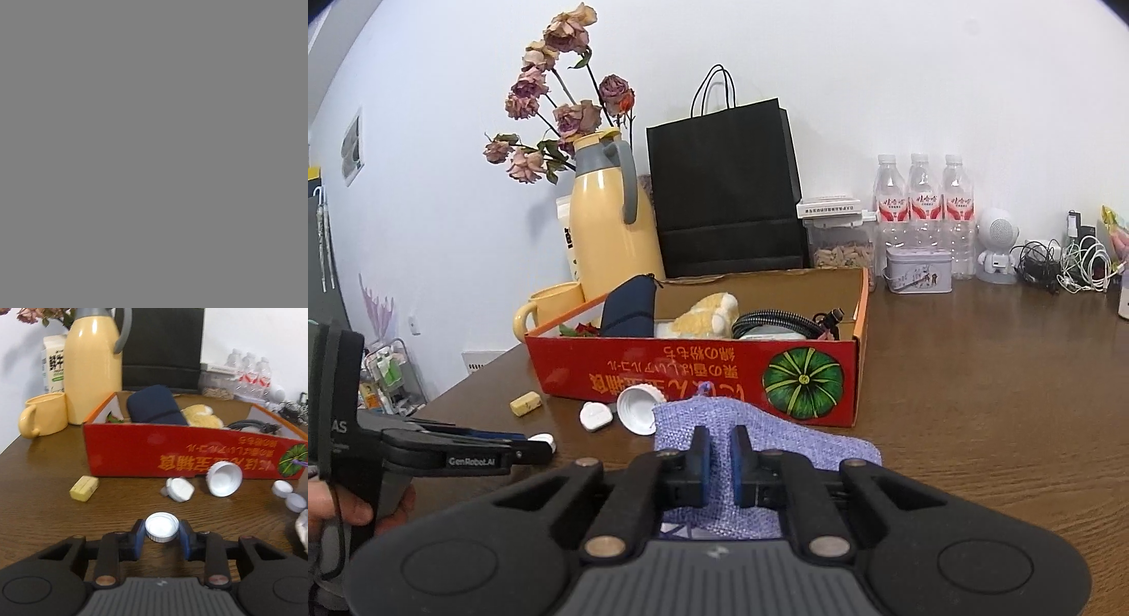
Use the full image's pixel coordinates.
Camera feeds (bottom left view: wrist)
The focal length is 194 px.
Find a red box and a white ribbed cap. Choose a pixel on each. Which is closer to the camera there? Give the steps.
Red box: pixel (197, 456), depth ≈ 22.7 cm
White ribbed cap: pixel (162, 530), depth ≈ 15.7 cm
Compare the depths: 15.7 < 22.7
Closer to the camera: white ribbed cap
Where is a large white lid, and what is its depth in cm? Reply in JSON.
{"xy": [225, 479], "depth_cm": 22.2}
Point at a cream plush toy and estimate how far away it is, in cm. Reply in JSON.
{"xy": [203, 416], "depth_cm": 28.8}
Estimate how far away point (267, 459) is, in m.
0.236
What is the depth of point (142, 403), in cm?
26.8
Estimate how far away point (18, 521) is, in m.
0.164
